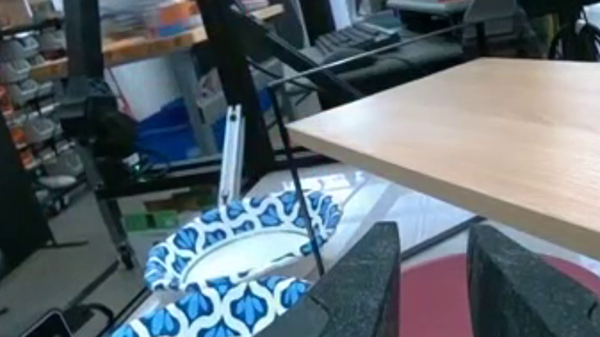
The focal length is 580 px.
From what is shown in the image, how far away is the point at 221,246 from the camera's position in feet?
1.95

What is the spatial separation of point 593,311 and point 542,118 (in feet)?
0.87

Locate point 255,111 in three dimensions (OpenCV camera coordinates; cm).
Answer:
(-6.1, -8.3, 85.0)

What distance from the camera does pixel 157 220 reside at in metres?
2.88

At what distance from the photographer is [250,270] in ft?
1.73

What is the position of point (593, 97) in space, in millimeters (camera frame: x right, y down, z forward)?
(175, -42, 324)

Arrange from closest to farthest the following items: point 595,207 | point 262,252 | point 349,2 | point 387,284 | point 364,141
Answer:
1. point 387,284
2. point 595,207
3. point 364,141
4. point 262,252
5. point 349,2

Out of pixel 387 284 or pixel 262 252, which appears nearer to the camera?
pixel 387 284

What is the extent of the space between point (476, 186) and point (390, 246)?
0.17 m

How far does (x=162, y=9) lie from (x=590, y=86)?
9.472ft

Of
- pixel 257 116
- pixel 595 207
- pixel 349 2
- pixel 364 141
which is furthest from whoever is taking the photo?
pixel 349 2

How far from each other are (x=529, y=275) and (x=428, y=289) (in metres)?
0.25

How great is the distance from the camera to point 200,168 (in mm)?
1037

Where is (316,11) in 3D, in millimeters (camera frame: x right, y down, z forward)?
(72, -643, 2366)

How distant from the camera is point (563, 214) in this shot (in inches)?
8.12

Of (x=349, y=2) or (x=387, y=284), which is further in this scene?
(x=349, y=2)

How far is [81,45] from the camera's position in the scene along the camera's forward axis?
1.00 meters

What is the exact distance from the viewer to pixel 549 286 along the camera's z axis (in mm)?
76

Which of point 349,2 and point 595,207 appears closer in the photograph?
point 595,207

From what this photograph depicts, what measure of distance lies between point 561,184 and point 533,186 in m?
0.01

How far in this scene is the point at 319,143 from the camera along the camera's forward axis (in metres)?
0.39

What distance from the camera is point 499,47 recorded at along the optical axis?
0.71 m

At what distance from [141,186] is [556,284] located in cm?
103.5
